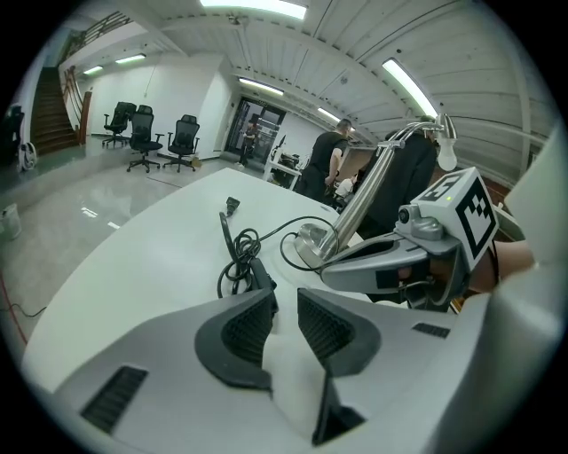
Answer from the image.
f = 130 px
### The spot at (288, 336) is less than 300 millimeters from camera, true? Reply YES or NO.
YES

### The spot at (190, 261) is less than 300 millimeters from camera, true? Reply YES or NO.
YES

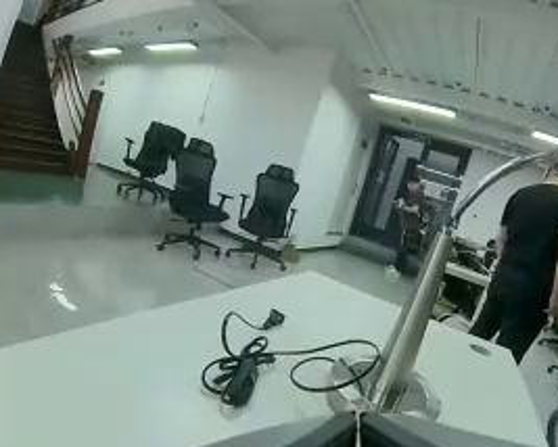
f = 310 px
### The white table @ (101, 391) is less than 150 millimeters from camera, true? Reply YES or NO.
NO

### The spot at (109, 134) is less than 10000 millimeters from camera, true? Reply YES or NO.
YES

